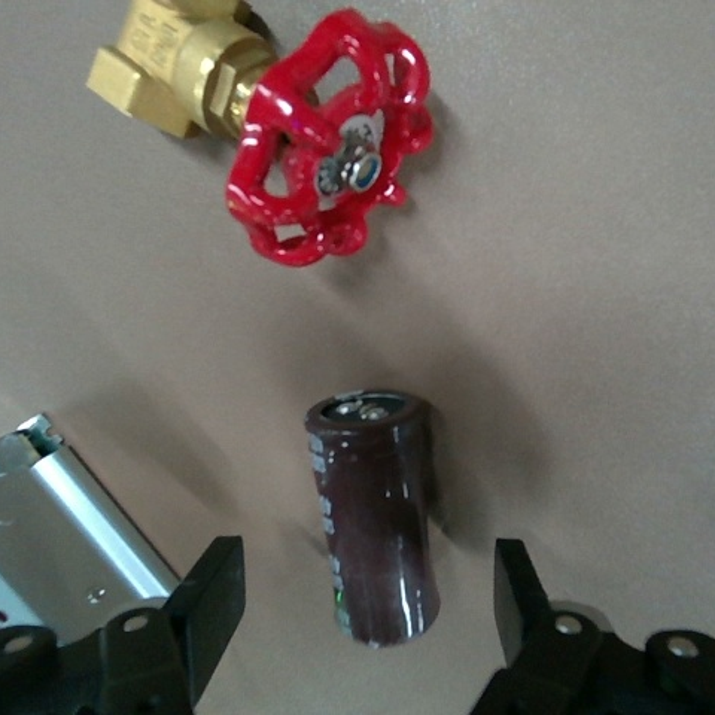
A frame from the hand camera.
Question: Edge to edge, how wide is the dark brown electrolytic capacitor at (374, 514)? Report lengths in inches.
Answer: 1.1 inches.

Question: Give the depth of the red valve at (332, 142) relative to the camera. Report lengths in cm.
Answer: 10.1 centimeters.

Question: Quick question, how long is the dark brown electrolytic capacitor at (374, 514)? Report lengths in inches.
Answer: 2.6 inches.

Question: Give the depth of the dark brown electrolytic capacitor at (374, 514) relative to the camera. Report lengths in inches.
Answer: 5.5 inches.

